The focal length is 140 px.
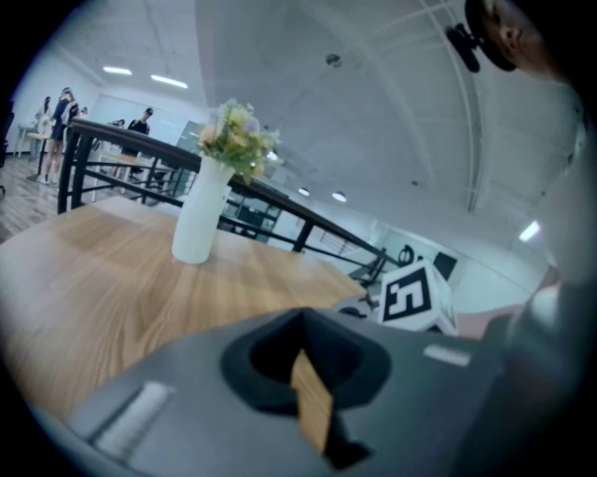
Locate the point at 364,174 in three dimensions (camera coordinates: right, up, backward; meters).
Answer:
(2.090, 2.070, -4.112)

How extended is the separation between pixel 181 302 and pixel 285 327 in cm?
21.3

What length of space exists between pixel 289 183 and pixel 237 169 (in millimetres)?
6327

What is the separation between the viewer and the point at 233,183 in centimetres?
60.4

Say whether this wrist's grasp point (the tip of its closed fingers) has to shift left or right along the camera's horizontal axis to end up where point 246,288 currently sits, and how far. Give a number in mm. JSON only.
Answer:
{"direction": "left", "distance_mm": 131}

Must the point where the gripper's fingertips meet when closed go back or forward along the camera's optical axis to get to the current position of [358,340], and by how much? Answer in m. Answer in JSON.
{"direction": "back", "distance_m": 0.058}

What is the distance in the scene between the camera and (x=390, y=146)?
266.8cm

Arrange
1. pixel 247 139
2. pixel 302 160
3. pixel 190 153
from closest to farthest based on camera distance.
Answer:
pixel 247 139
pixel 190 153
pixel 302 160

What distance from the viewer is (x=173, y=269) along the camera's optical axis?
228 millimetres

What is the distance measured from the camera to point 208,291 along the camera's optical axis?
0.769 ft

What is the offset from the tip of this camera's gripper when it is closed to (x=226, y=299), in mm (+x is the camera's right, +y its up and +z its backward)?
(-150, -65, -130)

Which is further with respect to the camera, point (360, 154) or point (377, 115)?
point (360, 154)

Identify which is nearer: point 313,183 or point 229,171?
point 229,171

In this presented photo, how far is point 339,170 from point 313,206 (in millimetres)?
2021

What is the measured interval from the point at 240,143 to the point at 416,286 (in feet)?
1.115

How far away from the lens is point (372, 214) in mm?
5340

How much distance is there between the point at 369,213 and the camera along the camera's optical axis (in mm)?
5386

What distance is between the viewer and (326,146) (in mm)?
3717

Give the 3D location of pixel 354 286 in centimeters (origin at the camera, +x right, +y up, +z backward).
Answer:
(28.2, -24.9, -67.3)

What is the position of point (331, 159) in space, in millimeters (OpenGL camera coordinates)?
(1031, 2562, -4175)

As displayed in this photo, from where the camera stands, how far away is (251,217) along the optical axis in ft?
19.912

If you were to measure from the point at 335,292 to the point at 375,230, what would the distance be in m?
5.669

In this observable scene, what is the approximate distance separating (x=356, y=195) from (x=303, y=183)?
2363mm

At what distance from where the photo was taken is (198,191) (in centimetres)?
24.4

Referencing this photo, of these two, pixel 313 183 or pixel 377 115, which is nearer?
pixel 377 115

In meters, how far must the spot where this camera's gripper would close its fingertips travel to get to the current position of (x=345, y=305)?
0.118

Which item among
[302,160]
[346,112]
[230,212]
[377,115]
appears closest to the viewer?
[377,115]
